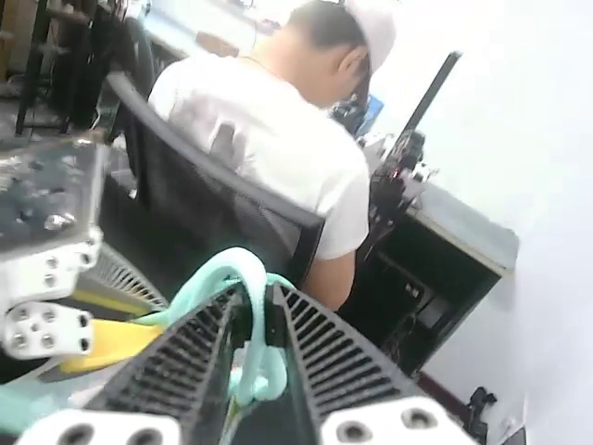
Input: Which one is closer up, the spot at [557, 89] or the spot at [180, 432]? Format: JSON
Output: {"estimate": "spot at [180, 432]"}
Input: depth from camera for the spot at [544, 119]
Answer in feet. Format: JSON
Output: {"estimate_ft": 5.2}
Input: Depth to the spot at [453, 100], please. Answer in feet. Format: JSON
Output: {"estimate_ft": 5.7}
Input: Between the spot at [177, 409] and the spot at [550, 23], which is at greater depth? Format: JSON
Output: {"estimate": "spot at [550, 23]"}
Input: what depth is the spot at [451, 154] at
Answer in feet. Format: JSON
Output: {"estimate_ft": 5.8}
